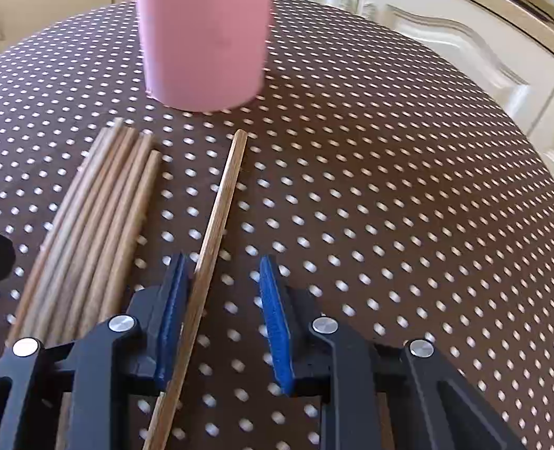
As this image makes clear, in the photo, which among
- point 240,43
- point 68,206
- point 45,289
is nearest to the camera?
point 45,289

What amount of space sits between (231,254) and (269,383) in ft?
0.18

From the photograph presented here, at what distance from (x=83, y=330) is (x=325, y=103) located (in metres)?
0.19

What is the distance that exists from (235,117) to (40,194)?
0.12 metres

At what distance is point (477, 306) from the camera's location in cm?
13.8

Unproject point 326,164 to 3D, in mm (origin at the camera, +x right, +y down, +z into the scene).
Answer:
(27, -32, 173)

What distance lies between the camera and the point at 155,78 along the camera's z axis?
16.3 cm

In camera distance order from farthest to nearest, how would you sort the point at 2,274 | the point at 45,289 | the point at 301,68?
1. the point at 301,68
2. the point at 45,289
3. the point at 2,274

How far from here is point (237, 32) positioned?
14.4 centimetres

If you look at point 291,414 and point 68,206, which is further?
point 68,206

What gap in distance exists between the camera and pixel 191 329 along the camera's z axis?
0.12m

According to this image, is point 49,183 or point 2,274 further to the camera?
point 49,183

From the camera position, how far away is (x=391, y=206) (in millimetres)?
165

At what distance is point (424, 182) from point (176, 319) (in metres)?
0.16

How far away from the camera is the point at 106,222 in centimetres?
13.0

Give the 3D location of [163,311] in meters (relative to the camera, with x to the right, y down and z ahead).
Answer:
(-0.031, 0.025, 0.085)

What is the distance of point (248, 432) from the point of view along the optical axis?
0.10 metres

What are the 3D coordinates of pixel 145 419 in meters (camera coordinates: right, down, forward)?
(-0.043, 0.072, 0.094)

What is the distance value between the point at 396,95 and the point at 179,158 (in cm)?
17.3

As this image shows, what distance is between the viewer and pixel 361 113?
204 mm

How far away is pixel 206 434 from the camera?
0.313ft

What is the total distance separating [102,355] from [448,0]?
2.011 ft

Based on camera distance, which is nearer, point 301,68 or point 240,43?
point 240,43
